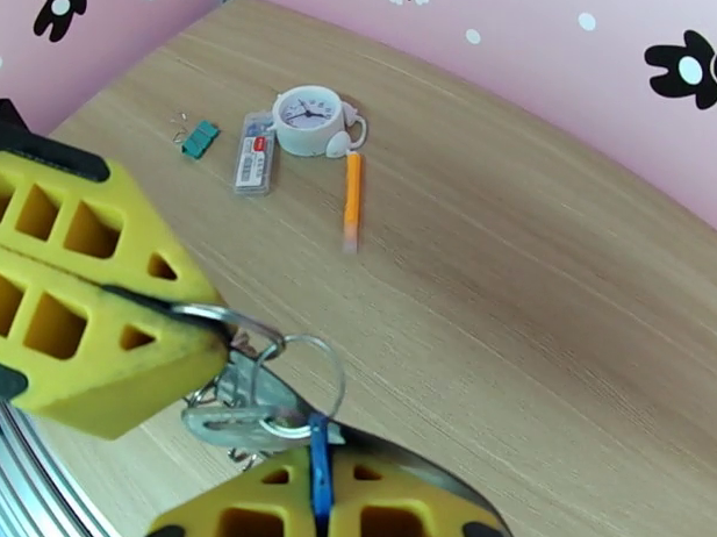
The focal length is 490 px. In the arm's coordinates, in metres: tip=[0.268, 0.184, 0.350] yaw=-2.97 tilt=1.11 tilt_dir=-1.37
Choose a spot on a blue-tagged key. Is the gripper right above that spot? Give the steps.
Blue-tagged key: pixel (316, 464)
Going straight down, the gripper lands at: (350, 514)
Offset right in the image ≈ -0.001 m
Offset up in the image ≈ -0.001 m
Image right, in the arm's axes = (cos(yaw), sin(yaw)) = (cos(-2.97), sin(-2.97)) = (-0.985, -0.171)
Image up, in the arm's axes = (-sin(yaw), cos(yaw)) = (0.171, -0.985)
Move = offset right × image right + offset up × image up = -0.001 × (-0.985, -0.171) + (-0.001) × (0.171, -0.985) = (0.001, 0.001) m
Target = tip + move = (0.268, 0.184) + (0.001, 0.001) = (0.269, 0.185) m
Distance to move = √(0.001² + 0.001²) = 0.001 m
Lined up (within 0.02 m)? 0.001 < 0.02, so yes
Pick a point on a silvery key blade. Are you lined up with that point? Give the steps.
Silvery key blade: pixel (231, 425)
Going straight down, the gripper lands at: (350, 514)
Offset right in the image ≈ -0.019 m
Offset up in the image ≈ 0.008 m
Image right, in the arm's axes = (cos(yaw), sin(yaw)) = (cos(-2.97), sin(-2.97)) = (-0.985, -0.171)
Image up, in the arm's axes = (-sin(yaw), cos(yaw)) = (0.171, -0.985)
Move = offset right × image right + offset up × image up = -0.019 × (-0.985, -0.171) + 0.008 × (0.171, -0.985) = (0.020, -0.005) m
Target = tip + move = (0.268, 0.184) + (0.020, -0.005) = (0.288, 0.179) m
Distance to move = √(0.020² + (-0.005)²) = 0.021 m
Lined up (within 0.02 m)? 0.021 ≥ 0.02, so no
